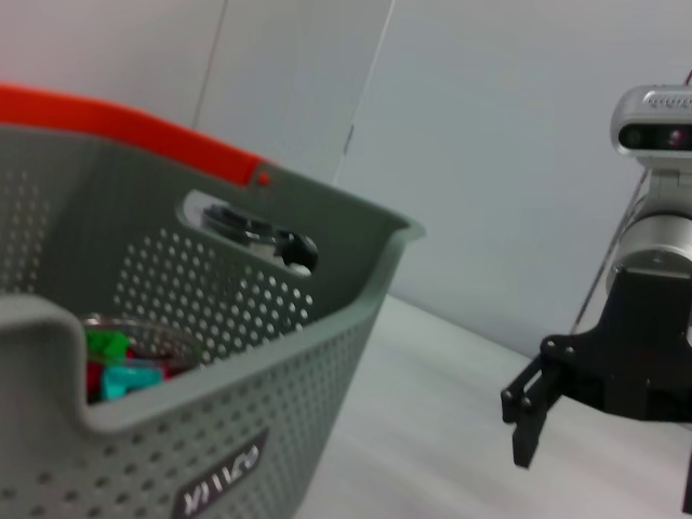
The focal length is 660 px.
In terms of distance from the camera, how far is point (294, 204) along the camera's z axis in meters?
0.426

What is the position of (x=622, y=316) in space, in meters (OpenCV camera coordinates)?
(0.160, 0.030, 0.374)

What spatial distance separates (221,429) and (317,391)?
0.090 m

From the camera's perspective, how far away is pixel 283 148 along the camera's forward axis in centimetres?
77.9

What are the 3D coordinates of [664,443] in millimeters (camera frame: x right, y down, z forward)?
(351, 194, 716)

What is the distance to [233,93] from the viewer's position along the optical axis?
64.3cm

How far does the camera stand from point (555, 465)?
580 mm

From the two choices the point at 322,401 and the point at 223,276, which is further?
the point at 223,276

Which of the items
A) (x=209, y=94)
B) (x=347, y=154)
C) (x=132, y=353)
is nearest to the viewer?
(x=132, y=353)

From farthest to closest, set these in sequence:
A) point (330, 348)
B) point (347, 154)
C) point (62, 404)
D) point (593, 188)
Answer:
1. point (347, 154)
2. point (593, 188)
3. point (330, 348)
4. point (62, 404)

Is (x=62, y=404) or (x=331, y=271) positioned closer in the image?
(x=62, y=404)

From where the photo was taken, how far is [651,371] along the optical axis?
352 millimetres

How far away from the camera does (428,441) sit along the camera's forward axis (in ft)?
1.787

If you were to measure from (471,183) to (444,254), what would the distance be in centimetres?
10.3

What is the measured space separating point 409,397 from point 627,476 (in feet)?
0.684

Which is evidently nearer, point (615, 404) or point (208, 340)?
point (615, 404)

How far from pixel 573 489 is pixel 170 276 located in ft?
1.206

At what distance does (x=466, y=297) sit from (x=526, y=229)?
0.397ft

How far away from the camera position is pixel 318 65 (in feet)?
2.558

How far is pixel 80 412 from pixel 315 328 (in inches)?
5.06

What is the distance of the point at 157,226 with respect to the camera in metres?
0.464

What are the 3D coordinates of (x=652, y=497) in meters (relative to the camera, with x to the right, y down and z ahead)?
(0.273, 0.204, 0.579)

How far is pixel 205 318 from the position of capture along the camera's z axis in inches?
18.02
